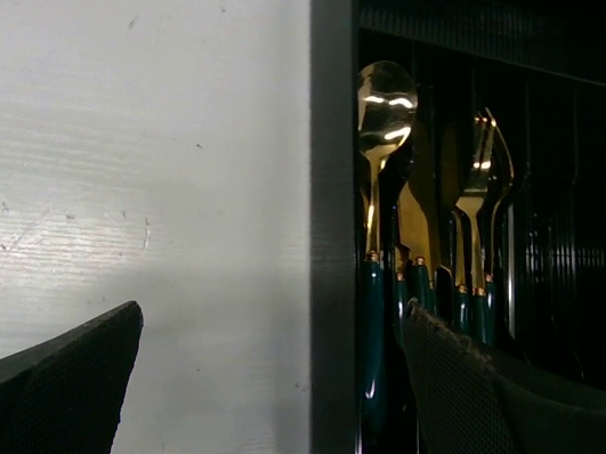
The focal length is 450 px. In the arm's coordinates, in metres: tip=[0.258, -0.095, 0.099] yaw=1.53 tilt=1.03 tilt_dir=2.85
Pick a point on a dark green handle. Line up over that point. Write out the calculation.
Dark green handle: at (372, 283)
Going straight down, the gripper lands at: (210, 307)
Gap right in the picture ~ 0.077 m
Gap up in the picture ~ 0.013 m
Picture right, in the arm's axes = (cos(yaw), sin(yaw)) = (cos(1.53), sin(1.53)) = (0.041, 0.999)
Picture up, in the arm's axes = (-sin(yaw), cos(yaw)) = (-0.999, 0.041)
Move = gap right * picture right + gap up * picture up = 0.077 * (0.041, 0.999) + 0.013 * (-0.999, 0.041) = (-0.010, 0.077) m
Target = tip + move = (0.258, -0.095) + (-0.010, 0.077) = (0.248, -0.018) m
Distance to move = sqrt((-0.010)**2 + 0.077**2) = 0.078 m
Lined up before moving (within 0.02 m)? 0.078 >= 0.02, so no
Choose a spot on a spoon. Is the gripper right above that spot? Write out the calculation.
Spoon: at (387, 90)
Going straight down, the gripper lands at: (210, 307)
Gap right in the picture ~ 0.072 m
Gap up in the picture ~ 0.106 m
Picture right, in the arm's axes = (cos(yaw), sin(yaw)) = (cos(1.53), sin(1.53)) = (0.041, 0.999)
Picture up, in the arm's axes = (-sin(yaw), cos(yaw)) = (-0.999, 0.041)
Move = gap right * picture right + gap up * picture up = 0.072 * (0.041, 0.999) + 0.106 * (-0.999, 0.041) = (-0.103, 0.076) m
Target = tip + move = (0.258, -0.095) + (-0.103, 0.076) = (0.155, -0.019) m
Distance to move = sqrt((-0.103)**2 + 0.076**2) = 0.128 m
Lined up (within 0.02 m)? 0.128 >= 0.02, so no
